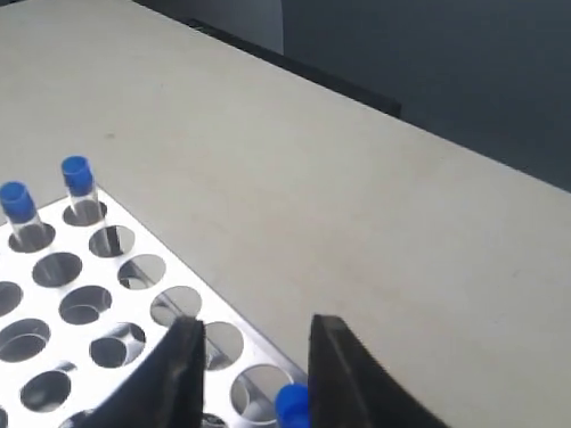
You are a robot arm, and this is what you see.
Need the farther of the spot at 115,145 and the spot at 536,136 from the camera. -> The spot at 536,136.
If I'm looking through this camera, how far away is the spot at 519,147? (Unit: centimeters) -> Roughly 77.0 cm.
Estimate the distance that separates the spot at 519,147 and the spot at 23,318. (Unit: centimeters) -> Roughly 70.3 cm.
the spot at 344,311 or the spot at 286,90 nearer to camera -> The spot at 344,311.
